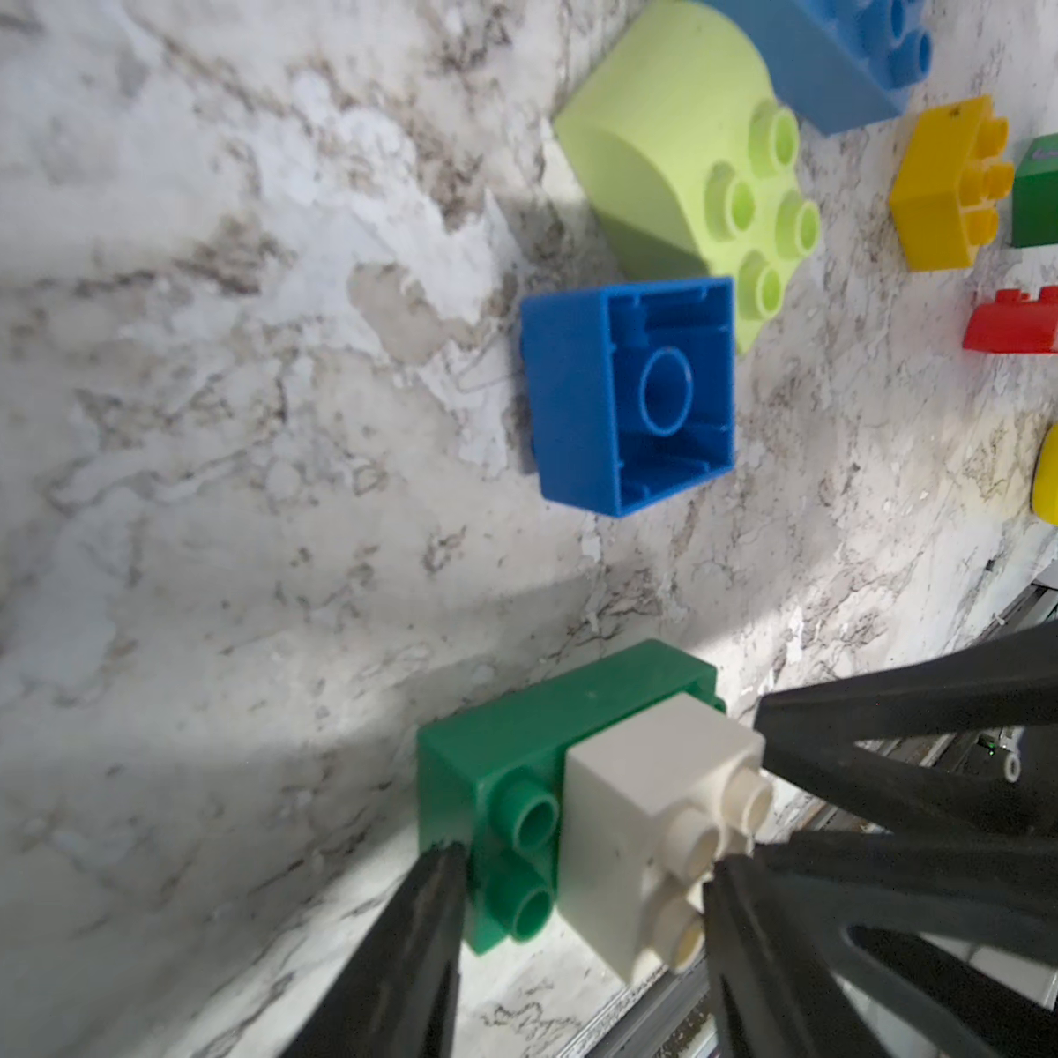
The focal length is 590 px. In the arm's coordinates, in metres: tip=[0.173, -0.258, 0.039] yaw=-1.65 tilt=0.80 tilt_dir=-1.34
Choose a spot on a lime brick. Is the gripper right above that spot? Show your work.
Lime brick: at (674, 174)
Where the gripper would land: (577, 875)
Gap right in the image ≈ 0.029 m
Gap up in the image ≈ 0.102 m
Image right, in the arm's axes = (cos(yaw), sin(yaw)) = (cos(-1.65), sin(-1.65)) = (-0.079, -0.997)
Image up, in the arm's axes = (-sin(yaw), cos(yaw)) = (0.997, -0.079)
Move = gap right * image right + gap up * image up = 0.029 * (-0.079, -0.997) + 0.102 * (0.997, -0.079) = (0.099, -0.037) m
Target = tip + move = (0.173, -0.258) + (0.099, -0.037) = (0.272, -0.295) m
Length of the move = sqrt(0.099^2 + (-0.037)^2) = 0.106 m
Lined up (within 0.02 m)? 0.106 >= 0.02, so no
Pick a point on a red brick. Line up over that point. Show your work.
Red brick: at (1019, 321)
Where the gripper would land: (577, 875)
Gap right in the image ≈ 0.265 m
Gap up in the image ≈ 0.094 m
Image right, in the arm's axes = (cos(yaw), sin(yaw)) = (cos(-1.65), sin(-1.65)) = (-0.079, -0.997)
Image up, in the arm's axes = (-sin(yaw), cos(yaw)) = (0.997, -0.079)
Move = gap right * image right + gap up * image up = 0.265 * (-0.079, -0.997) + 0.094 * (0.997, -0.079) = (0.073, -0.272) m
Target = tip + move = (0.173, -0.258) + (0.073, -0.272) = (0.246, -0.530) m
Length of the move = sqrt(0.073^2 + (-0.272)^2) = 0.282 m
Lined up already (within 0.02 m)? 0.282 >= 0.02, so no
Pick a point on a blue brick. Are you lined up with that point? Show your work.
Blue brick: at (629, 394)
Where the gripper would land: (577, 875)
Gap right in the image ≈ 0.018 m
Gap up in the image ≈ 0.070 m
Image right, in the arm's axes = (cos(yaw), sin(yaw)) = (cos(-1.65), sin(-1.65)) = (-0.079, -0.997)
Image up, in the arm's axes = (-sin(yaw), cos(yaw)) = (0.997, -0.079)
Move = gap right * image right + gap up * image up = 0.018 * (-0.079, -0.997) + 0.070 * (0.997, -0.079) = (0.068, -0.023) m
Target = tip + move = (0.173, -0.258) + (0.068, -0.023) = (0.241, -0.281) m
Length of the move = sqrt(0.068^2 + (-0.023)^2) = 0.072 m
Lined up (within 0.02 m)? 0.072 >= 0.02, so no
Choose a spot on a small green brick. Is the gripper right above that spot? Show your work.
Small green brick: at (1051, 187)
Where the gripper would land: (577, 875)
Gap right in the image ≈ 0.294 m
Gap up in the image ≈ 0.149 m
Image right, in the arm's axes = (cos(yaw), sin(yaw)) = (cos(-1.65), sin(-1.65)) = (-0.079, -0.997)
Image up, in the arm's axes = (-sin(yaw), cos(yaw)) = (0.997, -0.079)
Move = gap right * image right + gap up * image up = 0.294 * (-0.079, -0.997) + 0.149 * (0.997, -0.079) = (0.125, -0.305) m
Target = tip + move = (0.173, -0.258) + (0.125, -0.305) = (0.298, -0.563) m
Length of the move = sqrt(0.125^2 + (-0.305)^2) = 0.330 m
Lined up (within 0.02 m)? 0.330 >= 0.02, so no
